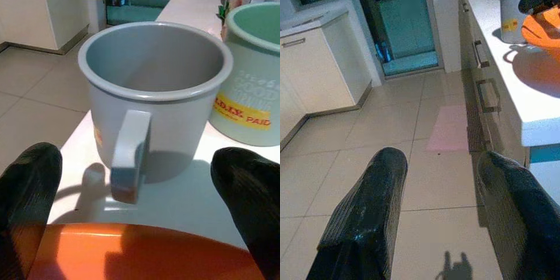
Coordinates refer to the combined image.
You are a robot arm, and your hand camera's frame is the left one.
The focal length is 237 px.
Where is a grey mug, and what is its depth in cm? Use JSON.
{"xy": [151, 102], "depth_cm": 10.8}
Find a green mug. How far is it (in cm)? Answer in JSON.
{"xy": [267, 75], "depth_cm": 14.1}
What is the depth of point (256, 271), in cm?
7.5
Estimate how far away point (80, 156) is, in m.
0.173
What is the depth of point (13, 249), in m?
0.064
